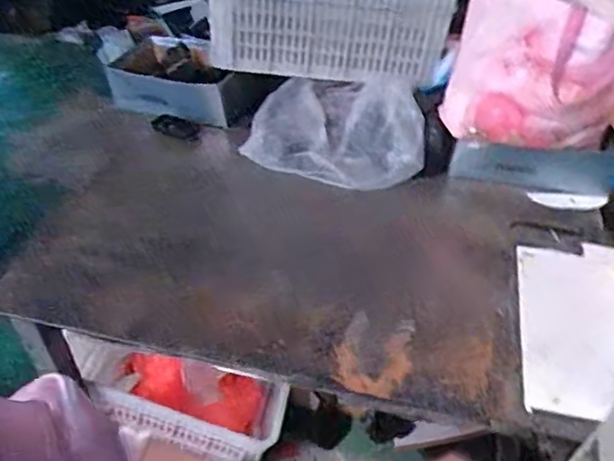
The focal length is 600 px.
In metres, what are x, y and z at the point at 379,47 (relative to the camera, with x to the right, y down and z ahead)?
(0.149, -0.372, 1.230)

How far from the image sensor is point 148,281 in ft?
3.27

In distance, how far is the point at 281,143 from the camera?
4.026 ft

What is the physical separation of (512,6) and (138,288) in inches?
30.73

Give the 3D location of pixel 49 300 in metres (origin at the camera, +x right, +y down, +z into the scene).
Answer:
(-0.404, 0.110, 0.947)

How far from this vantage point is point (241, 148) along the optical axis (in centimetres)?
121.4

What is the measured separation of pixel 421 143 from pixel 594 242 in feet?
1.17

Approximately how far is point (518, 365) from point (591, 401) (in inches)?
4.08

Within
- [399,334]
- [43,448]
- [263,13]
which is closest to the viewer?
[43,448]

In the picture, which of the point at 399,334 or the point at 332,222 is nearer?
the point at 399,334

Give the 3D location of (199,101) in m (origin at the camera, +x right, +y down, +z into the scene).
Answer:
(-0.234, -0.281, 1.309)

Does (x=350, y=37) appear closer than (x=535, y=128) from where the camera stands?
No

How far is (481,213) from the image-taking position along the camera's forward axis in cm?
110.2

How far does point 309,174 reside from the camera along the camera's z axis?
1192mm

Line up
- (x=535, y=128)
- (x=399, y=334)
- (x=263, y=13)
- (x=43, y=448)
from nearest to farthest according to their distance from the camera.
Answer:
(x=43, y=448) < (x=399, y=334) < (x=535, y=128) < (x=263, y=13)

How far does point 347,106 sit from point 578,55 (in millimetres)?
482

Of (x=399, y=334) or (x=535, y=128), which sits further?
(x=535, y=128)

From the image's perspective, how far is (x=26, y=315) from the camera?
942 millimetres

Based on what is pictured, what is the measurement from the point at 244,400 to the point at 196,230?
403mm

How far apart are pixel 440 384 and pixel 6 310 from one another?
0.67 metres

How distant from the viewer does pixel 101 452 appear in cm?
41.1

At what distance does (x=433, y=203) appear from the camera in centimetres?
113.5

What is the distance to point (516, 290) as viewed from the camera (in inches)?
38.03
